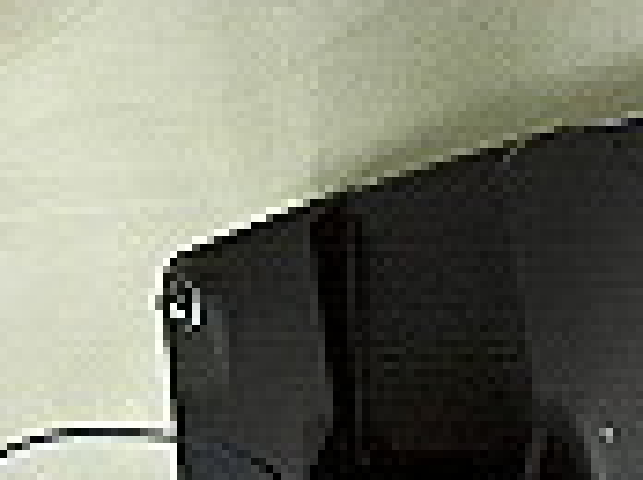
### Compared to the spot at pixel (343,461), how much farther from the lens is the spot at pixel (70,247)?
approx. 32.3 inches

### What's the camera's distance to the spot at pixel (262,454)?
approx. 25.1 inches

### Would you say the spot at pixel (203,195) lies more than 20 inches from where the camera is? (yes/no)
yes

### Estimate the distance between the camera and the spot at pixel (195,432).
approx. 27.7 inches

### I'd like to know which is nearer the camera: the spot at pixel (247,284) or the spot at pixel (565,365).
the spot at pixel (565,365)

